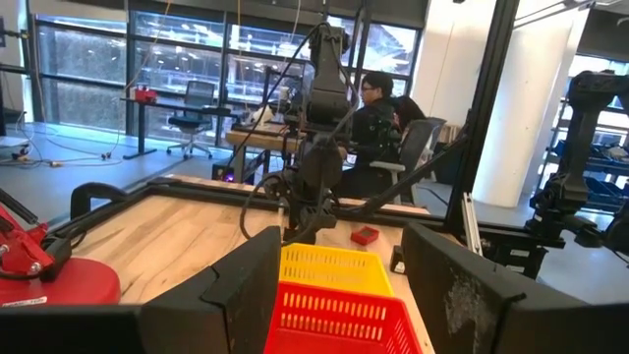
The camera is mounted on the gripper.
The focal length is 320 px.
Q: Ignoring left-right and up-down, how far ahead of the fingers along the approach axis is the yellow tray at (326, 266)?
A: 11.8 in ahead.
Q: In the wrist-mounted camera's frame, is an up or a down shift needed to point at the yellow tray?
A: Nudge it down.
